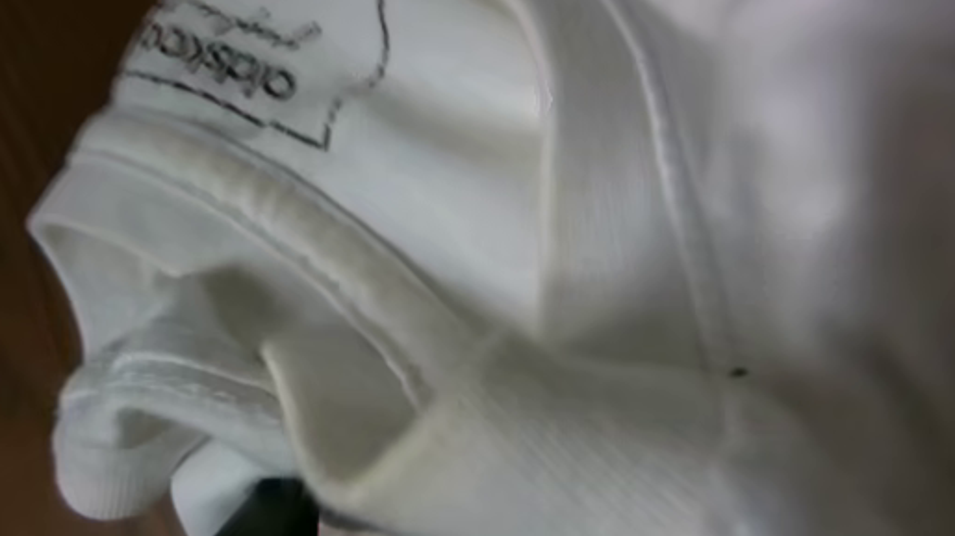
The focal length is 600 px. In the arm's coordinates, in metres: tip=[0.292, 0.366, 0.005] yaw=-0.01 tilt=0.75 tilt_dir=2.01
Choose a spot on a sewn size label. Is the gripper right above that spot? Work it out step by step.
Sewn size label: pixel (260, 45)
Where the gripper would land: (391, 496)
Offset right in the image ≈ -0.015 m
Offset up in the image ≈ 0.070 m
Image right, in the arm's axes = (cos(yaw), sin(yaw)) = (cos(-0.01), sin(-0.01)) = (1.000, -0.010)
Image up, in the arm's axes = (-sin(yaw), cos(yaw)) = (0.010, 1.000)
Move = offset right · image right + offset up · image up = -0.015 · (1.000, -0.010) + 0.070 · (0.010, 1.000) = (-0.014, 0.070) m
Target = tip + move = (0.292, 0.366) + (-0.014, 0.070) = (0.278, 0.436) m
Distance to move = √((-0.014)² + 0.070²) = 0.071 m
Lined up (within 0.02 m)? 0.071 ≥ 0.02, so no
